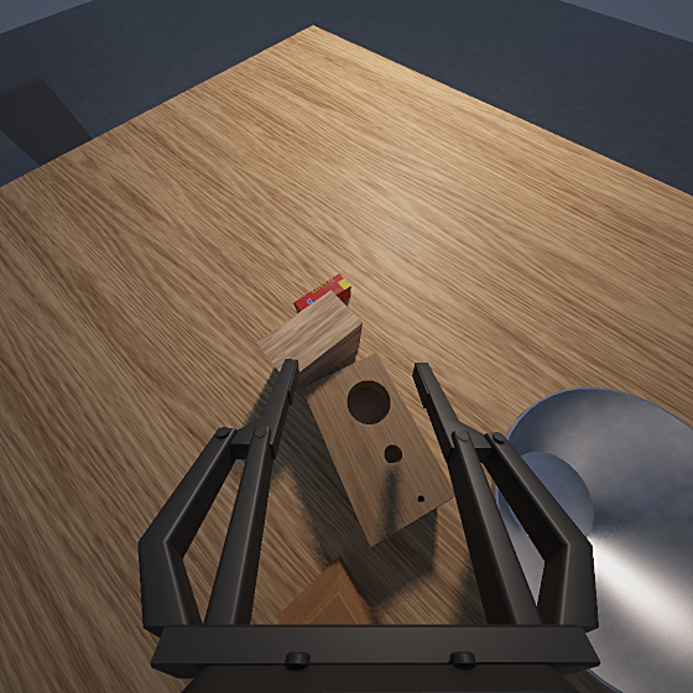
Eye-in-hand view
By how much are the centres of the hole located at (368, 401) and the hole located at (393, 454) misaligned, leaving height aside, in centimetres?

3.9

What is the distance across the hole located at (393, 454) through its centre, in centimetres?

1.3

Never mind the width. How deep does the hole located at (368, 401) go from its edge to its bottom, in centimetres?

2.6

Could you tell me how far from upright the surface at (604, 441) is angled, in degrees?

36

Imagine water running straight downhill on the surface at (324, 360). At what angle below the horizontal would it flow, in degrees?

89

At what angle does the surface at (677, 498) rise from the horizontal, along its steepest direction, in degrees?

57

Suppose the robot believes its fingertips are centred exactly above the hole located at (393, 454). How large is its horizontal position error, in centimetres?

5.7

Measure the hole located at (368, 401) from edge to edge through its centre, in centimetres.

3.2

